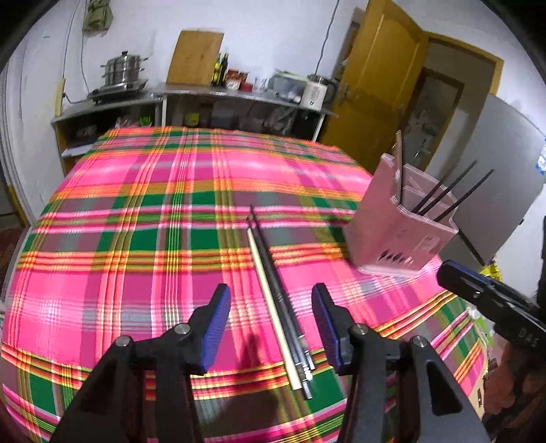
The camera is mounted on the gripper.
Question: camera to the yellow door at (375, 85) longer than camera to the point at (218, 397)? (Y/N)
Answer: Y

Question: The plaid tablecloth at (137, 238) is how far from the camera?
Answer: About 21.9 cm

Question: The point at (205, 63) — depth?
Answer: About 102.2 cm

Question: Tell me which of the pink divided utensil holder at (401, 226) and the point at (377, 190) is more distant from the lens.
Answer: The point at (377, 190)

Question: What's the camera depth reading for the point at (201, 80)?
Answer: About 110.1 cm

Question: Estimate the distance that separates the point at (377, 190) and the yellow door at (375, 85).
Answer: About 160.5 cm

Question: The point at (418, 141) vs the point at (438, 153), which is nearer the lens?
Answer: The point at (438, 153)

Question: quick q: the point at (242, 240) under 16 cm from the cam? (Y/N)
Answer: N

